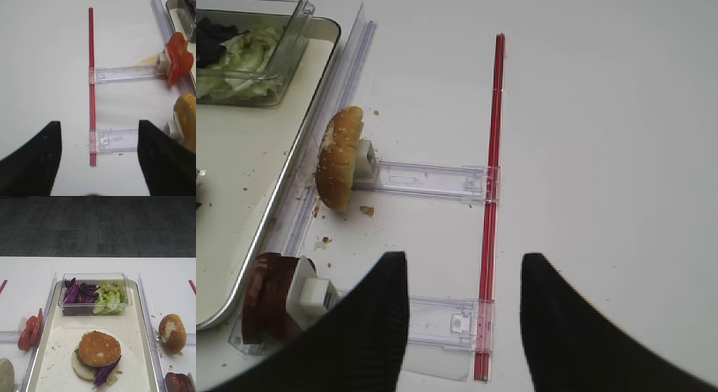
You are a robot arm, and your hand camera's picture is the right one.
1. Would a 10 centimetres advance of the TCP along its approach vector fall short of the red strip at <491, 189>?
Yep
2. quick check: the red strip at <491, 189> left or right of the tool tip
Right
